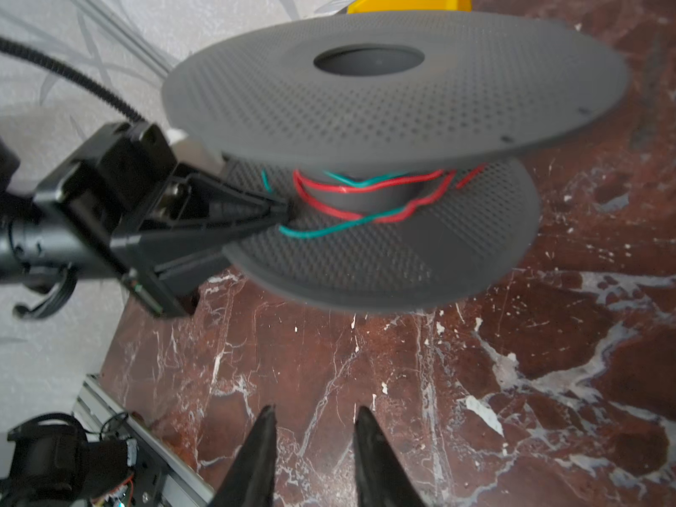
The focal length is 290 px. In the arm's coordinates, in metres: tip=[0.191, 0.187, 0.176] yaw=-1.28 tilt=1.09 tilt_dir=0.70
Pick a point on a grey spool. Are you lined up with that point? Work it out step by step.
Grey spool: pixel (464, 100)
Going straight down, the gripper lands at: (447, 415)
Error right in the image ≈ 0.069 m
Error up in the image ≈ 0.089 m
Image right, in the arm's axes = (cos(yaw), sin(yaw)) = (cos(-1.28), sin(-1.28)) = (0.287, -0.958)
Image up, in the arm's axes = (-sin(yaw), cos(yaw)) = (0.958, 0.287)
Move = error right · image right + error up · image up = 0.069 · (0.287, -0.958) + 0.089 · (0.958, 0.287) = (0.105, -0.041) m
New position = tip + move = (0.191, 0.187) + (0.105, -0.041) = (0.296, 0.146) m
Distance to move = √(0.105² + (-0.041)²) = 0.113 m
Lined up (within 0.02 m)? 0.113 ≥ 0.02, so no
